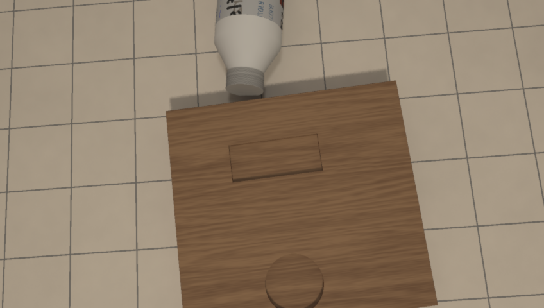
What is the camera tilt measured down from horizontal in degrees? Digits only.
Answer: 80
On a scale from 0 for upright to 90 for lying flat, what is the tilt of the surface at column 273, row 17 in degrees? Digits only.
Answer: 41
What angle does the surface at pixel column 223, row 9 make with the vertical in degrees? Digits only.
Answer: 47
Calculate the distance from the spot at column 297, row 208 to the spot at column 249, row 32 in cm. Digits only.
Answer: 13.7
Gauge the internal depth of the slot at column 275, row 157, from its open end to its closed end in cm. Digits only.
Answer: 0.4
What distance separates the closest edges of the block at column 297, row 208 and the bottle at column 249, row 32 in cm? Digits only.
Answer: 0.4
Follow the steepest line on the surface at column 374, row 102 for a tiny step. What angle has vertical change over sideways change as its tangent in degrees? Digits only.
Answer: 0
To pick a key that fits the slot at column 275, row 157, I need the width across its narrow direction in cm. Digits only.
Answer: 2.9
